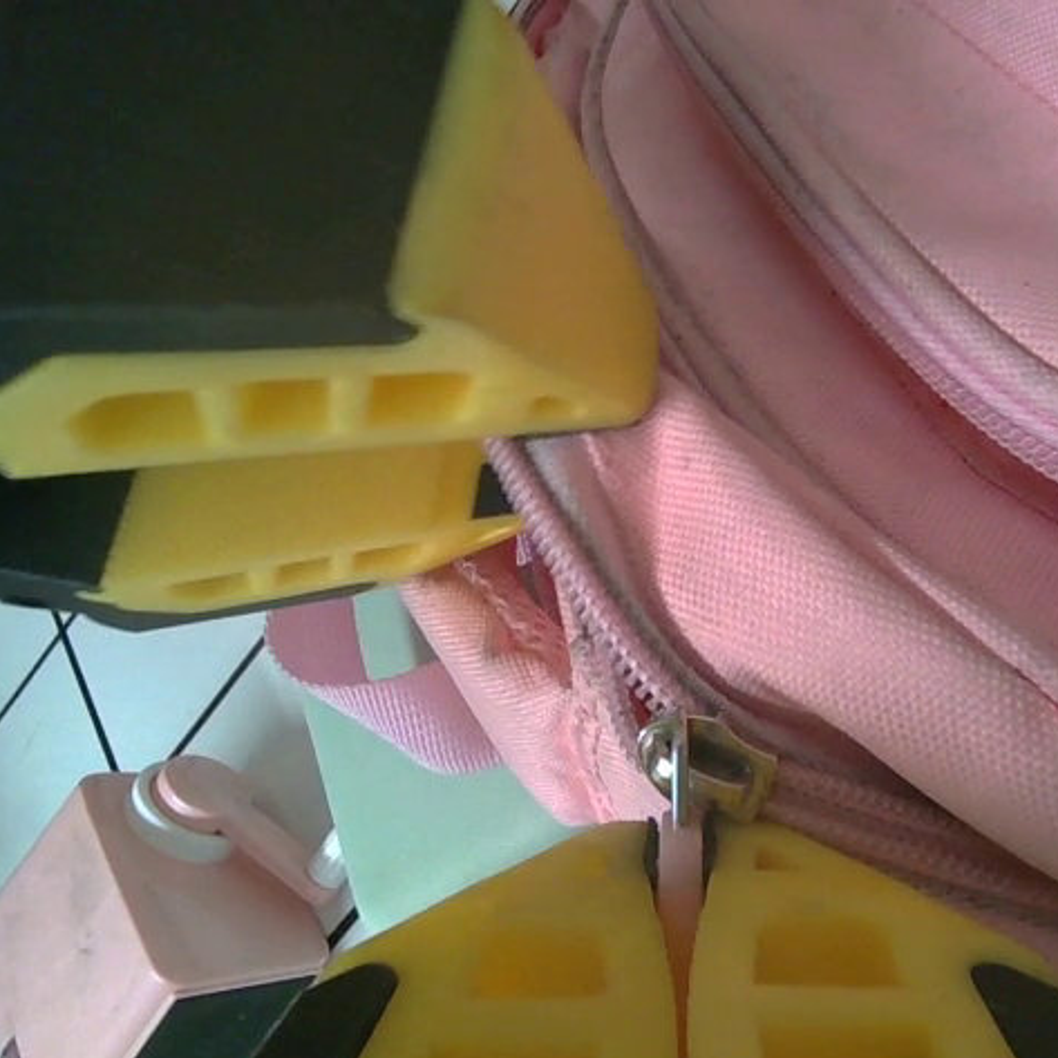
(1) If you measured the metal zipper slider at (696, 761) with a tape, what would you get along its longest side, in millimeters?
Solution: 12 millimeters
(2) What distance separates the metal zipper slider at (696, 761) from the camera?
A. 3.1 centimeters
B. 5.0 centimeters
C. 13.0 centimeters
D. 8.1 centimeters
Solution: D.
